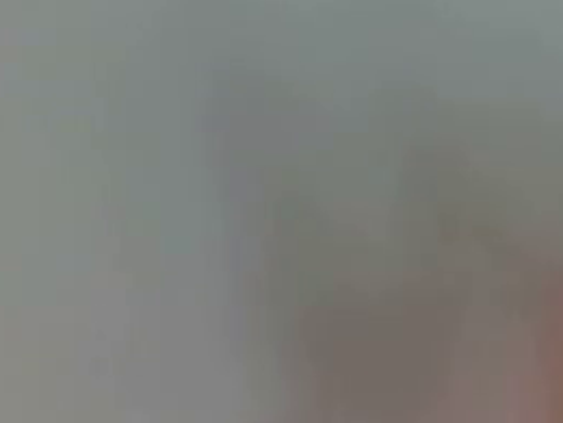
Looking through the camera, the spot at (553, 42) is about 16 centimetres away.
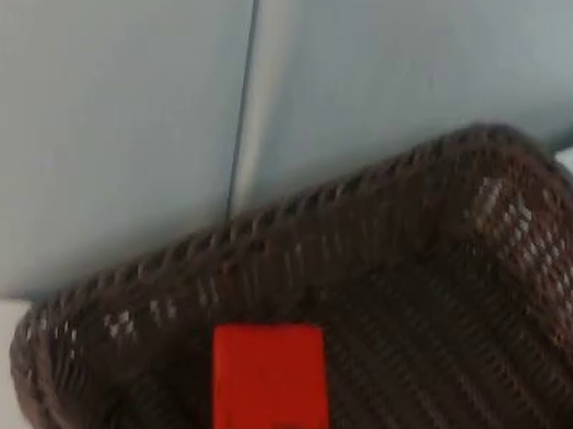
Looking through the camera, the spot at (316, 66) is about 41 centimetres away.
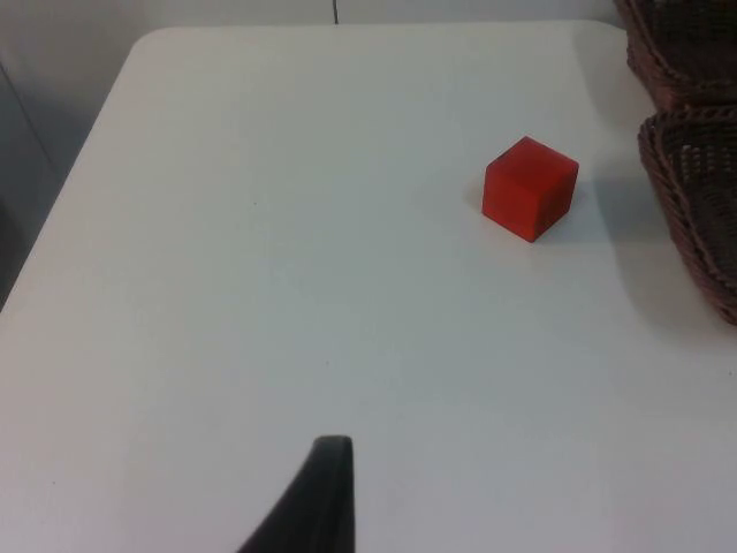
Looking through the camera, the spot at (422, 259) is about 54 centimetres away.
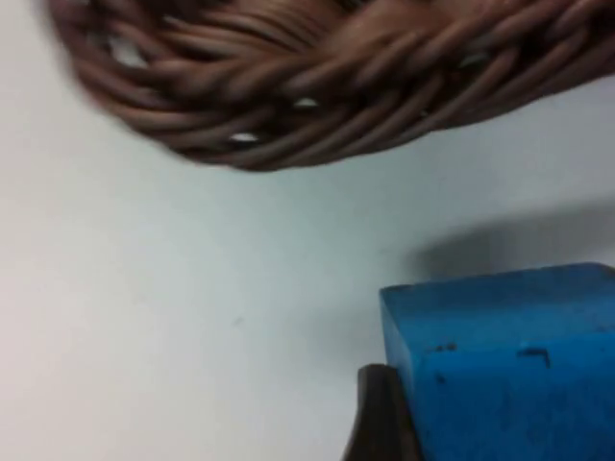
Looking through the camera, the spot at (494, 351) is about 9 centimetres away.
